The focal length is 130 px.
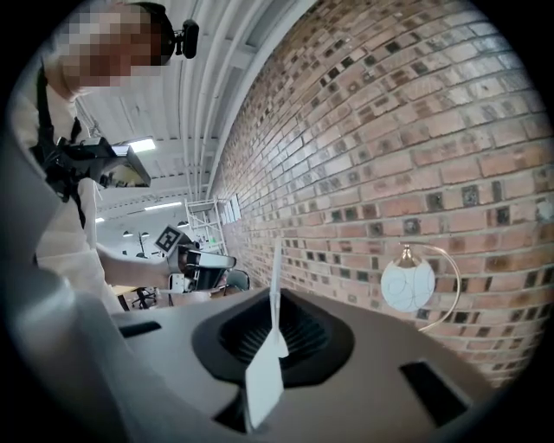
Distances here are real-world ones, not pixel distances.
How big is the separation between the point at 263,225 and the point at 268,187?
0.311m

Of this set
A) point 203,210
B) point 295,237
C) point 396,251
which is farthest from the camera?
point 203,210

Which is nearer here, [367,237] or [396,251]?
[396,251]

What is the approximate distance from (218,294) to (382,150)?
2954 millimetres

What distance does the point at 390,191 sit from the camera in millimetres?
310

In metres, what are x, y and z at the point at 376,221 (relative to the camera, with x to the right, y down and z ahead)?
(0.323, 0.007, 0.364)

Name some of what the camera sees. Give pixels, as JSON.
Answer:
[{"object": "card stand", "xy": [274, 276]}]

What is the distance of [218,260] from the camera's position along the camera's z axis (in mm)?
266

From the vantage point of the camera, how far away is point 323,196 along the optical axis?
0.522m

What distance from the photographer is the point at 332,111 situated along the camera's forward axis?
38.7 cm

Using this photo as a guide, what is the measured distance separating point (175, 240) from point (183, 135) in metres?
1.798

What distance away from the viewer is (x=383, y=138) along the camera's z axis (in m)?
0.286

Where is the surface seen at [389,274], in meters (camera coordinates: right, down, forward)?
(0.263, 0.128, 0.233)

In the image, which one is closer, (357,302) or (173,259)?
(173,259)

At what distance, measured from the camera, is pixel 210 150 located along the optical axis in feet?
6.769

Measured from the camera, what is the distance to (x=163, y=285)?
0.227 m

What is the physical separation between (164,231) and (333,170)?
0.566m

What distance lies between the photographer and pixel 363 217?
39.7 centimetres
